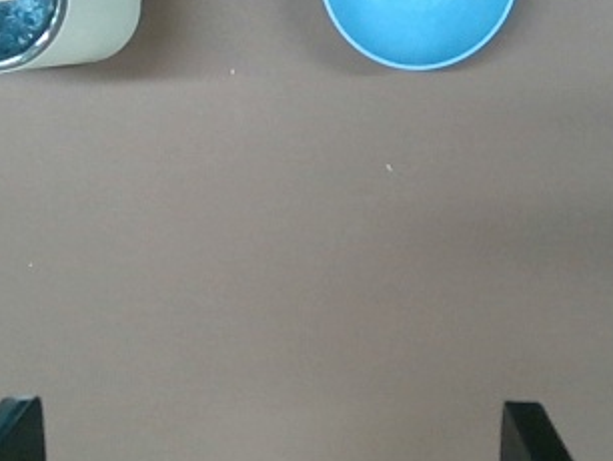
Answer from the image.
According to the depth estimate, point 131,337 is 639mm from the camera.
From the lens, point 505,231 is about 600mm away.
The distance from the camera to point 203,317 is 631mm.
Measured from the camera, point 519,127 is 581mm away.
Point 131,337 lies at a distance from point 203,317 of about 62mm.
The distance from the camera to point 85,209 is 616mm.
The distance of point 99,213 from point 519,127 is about 333mm.
